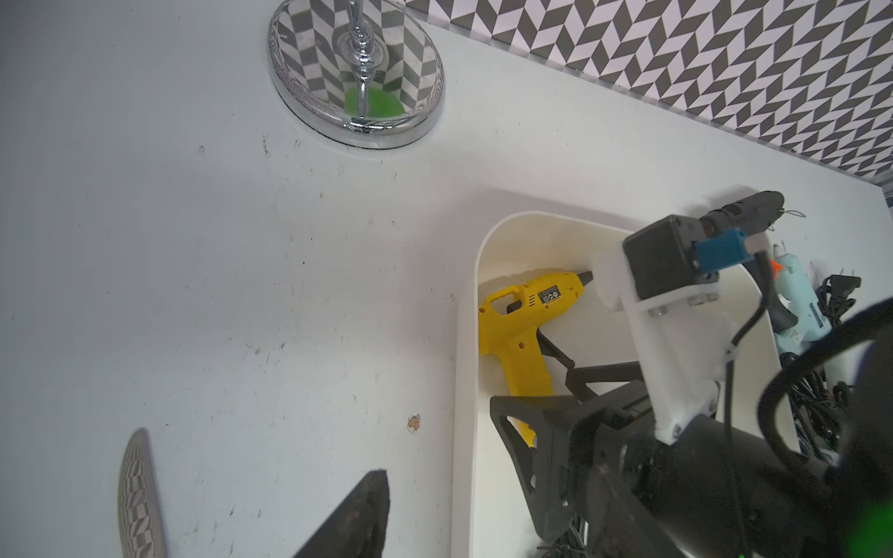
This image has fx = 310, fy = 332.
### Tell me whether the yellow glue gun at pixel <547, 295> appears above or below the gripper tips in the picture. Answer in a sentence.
In the picture, the yellow glue gun at pixel <547, 295> is above the gripper tips.

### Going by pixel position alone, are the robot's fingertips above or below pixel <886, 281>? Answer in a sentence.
The robot's fingertips appear below pixel <886, 281> in the photo.

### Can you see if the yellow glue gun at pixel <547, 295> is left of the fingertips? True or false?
false

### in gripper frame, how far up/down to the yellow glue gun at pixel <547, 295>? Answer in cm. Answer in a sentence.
The up/down move of the end effector in its own frame that lines it up with the yellow glue gun at pixel <547, 295> is 3.6 centimeters down.

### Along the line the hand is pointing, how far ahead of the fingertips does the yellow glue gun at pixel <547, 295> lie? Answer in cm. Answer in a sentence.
Along the gripper's pointing direction, the yellow glue gun at pixel <547, 295> lies ahead of the fingertips by 16.7 centimeters.

